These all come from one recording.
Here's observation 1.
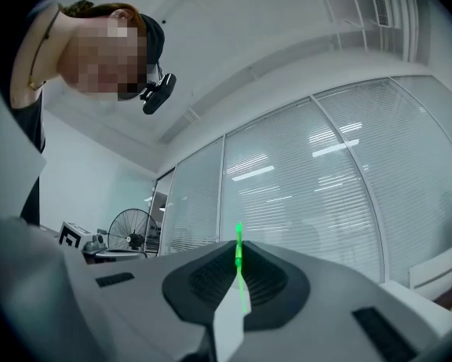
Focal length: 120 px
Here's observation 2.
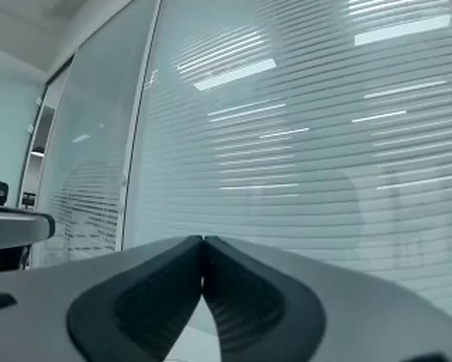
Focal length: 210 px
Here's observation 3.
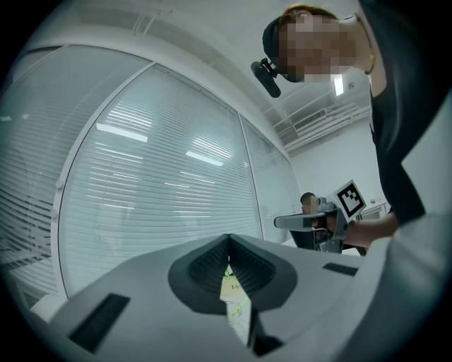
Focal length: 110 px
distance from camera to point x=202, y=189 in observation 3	55 centimetres
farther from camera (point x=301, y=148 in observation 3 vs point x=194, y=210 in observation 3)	point x=301, y=148 in observation 3
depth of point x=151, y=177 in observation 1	230 centimetres
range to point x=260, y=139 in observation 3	145 centimetres
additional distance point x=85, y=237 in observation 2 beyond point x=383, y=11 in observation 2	42 centimetres
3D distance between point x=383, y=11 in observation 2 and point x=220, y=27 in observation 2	49 centimetres
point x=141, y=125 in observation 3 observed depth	40 centimetres
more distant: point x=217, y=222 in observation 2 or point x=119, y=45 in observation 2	point x=119, y=45 in observation 2
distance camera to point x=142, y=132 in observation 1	240 centimetres
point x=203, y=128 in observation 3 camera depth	69 centimetres
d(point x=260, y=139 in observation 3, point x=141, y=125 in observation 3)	142 centimetres
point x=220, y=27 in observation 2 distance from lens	59 centimetres
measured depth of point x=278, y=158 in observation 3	175 centimetres
